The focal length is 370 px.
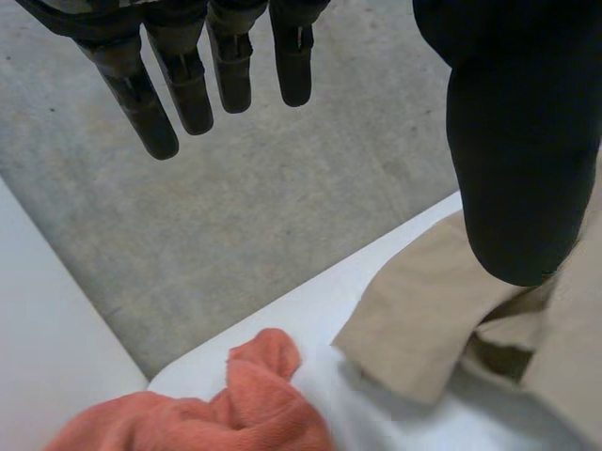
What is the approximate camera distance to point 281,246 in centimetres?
68.9

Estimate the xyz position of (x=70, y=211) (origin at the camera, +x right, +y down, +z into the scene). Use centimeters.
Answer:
(-38.8, -2.8, 61.3)

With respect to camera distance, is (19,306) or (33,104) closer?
(19,306)

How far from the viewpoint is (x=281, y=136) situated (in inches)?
26.08

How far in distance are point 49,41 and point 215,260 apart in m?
0.437

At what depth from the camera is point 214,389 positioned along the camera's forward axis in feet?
1.628

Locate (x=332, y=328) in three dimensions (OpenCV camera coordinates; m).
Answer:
(0.040, 0.131, 0.483)

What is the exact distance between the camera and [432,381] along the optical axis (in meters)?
0.282

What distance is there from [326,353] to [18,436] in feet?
1.085

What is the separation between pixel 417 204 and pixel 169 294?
1.636 feet

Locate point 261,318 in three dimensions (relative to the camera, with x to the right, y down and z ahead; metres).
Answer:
(-0.069, 0.157, 0.642)

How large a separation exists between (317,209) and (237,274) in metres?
0.192

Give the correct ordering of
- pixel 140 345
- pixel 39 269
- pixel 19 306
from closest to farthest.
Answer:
pixel 19 306
pixel 39 269
pixel 140 345

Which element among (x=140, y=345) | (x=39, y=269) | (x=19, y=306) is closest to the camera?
(x=19, y=306)

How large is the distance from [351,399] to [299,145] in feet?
1.493

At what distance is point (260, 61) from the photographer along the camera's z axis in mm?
638

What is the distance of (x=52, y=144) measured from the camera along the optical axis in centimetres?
59.5

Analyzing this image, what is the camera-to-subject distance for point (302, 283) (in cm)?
70.5

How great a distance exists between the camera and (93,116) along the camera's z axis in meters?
0.601

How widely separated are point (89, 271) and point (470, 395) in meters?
0.609

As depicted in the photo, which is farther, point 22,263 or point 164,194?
point 164,194

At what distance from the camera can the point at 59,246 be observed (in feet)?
2.023
